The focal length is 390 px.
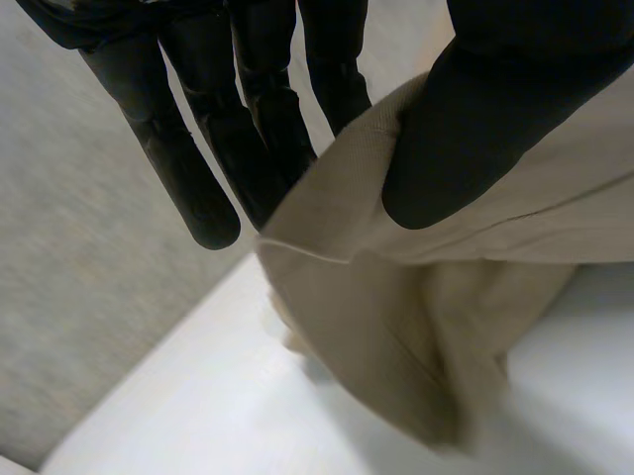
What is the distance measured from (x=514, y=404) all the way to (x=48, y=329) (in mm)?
590

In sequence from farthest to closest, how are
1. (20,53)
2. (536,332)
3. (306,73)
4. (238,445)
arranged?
(306,73)
(20,53)
(238,445)
(536,332)

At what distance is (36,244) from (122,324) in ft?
0.521

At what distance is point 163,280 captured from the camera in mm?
590

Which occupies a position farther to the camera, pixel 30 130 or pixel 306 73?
pixel 306 73

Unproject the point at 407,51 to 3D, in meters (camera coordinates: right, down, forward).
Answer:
(0.159, -0.337, 0.688)

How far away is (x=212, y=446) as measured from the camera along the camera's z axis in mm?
319

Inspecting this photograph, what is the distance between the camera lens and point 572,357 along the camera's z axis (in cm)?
19.3

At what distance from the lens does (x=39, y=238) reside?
51.7 centimetres

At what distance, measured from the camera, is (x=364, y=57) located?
0.658 m

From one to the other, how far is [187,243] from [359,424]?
433mm

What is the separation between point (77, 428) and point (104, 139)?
42.0 cm

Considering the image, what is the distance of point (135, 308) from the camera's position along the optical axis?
0.581 meters

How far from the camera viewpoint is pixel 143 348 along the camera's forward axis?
0.595 meters

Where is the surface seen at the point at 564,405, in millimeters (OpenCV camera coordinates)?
(115, 77, 180)

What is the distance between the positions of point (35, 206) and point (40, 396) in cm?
27.2

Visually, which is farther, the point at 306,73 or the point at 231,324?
the point at 306,73

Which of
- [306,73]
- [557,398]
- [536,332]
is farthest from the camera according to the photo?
[306,73]

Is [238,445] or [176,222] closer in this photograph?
[238,445]

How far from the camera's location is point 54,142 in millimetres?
506

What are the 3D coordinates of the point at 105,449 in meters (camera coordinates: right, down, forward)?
(-0.247, 0.244, 0.448)

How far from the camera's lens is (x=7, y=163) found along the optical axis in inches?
19.30

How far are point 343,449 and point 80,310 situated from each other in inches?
18.74
